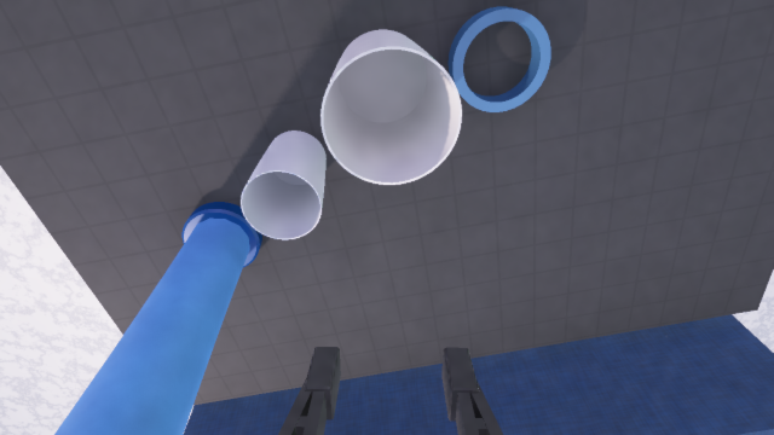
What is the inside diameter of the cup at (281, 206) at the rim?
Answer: 6.9 cm.
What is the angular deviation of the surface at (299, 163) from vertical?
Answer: 1°.
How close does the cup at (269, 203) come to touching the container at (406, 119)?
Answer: 4.2 cm.
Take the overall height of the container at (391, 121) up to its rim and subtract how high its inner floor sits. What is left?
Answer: 13.7 cm.
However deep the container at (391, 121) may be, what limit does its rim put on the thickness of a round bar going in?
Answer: 10.2 cm.
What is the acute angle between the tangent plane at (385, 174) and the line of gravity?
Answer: 1°.
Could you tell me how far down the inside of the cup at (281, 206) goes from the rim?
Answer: 10.7 cm.
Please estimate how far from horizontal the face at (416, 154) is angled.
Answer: 88°.
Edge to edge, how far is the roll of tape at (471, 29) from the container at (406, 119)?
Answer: 2.1 cm.
